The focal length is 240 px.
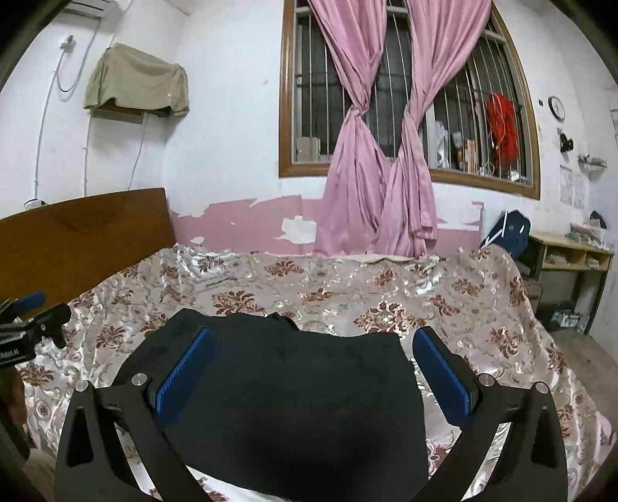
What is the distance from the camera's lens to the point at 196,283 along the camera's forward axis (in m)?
1.046

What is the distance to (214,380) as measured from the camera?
1.005 feet

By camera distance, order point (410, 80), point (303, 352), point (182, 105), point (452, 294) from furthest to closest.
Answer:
point (182, 105) → point (410, 80) → point (452, 294) → point (303, 352)

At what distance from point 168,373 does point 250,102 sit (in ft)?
5.209

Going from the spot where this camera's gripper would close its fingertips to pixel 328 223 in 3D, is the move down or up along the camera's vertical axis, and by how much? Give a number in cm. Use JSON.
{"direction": "up", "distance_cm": 24.7}

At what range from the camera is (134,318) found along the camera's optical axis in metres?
0.716

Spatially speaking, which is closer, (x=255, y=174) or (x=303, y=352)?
(x=303, y=352)

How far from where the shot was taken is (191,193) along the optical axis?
1.465 meters

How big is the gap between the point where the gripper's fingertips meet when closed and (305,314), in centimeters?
55.7

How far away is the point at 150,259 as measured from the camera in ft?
3.929

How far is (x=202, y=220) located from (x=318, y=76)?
1.242m

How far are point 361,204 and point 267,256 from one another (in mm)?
570

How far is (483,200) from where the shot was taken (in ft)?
3.702

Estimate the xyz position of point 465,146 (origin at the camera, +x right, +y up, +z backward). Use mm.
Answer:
(930, 686, -1084)

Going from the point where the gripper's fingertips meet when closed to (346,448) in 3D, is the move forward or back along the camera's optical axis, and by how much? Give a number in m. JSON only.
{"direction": "forward", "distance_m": 0.090}

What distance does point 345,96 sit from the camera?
117.9 cm

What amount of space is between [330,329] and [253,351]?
0.278m

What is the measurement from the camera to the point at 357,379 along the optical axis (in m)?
0.317

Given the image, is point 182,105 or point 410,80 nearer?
point 410,80

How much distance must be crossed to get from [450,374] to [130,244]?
60.93 inches

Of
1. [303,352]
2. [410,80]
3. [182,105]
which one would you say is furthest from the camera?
[182,105]

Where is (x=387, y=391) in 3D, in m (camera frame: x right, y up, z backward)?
(0.110, -0.185, -0.289)

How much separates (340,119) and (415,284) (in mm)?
1024

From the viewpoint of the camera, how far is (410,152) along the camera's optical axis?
3.690 feet

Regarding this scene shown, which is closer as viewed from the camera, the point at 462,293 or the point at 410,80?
the point at 462,293

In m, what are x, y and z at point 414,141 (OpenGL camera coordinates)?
(0.571, 0.658, -1.106)

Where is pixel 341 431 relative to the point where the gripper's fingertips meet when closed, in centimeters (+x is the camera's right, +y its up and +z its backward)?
(3.7, -17.8, -11.2)
